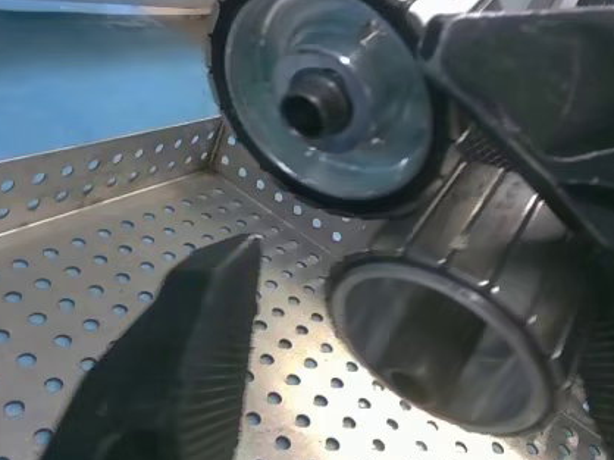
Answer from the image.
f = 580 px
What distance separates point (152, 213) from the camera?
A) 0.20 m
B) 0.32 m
B
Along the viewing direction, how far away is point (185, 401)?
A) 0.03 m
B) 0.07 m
B
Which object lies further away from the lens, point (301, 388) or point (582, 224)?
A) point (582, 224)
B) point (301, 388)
B
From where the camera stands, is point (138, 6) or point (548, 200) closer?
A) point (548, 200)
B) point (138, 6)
A
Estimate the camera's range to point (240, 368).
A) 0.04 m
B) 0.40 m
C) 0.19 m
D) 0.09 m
D
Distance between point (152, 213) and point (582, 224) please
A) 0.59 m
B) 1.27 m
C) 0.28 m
C
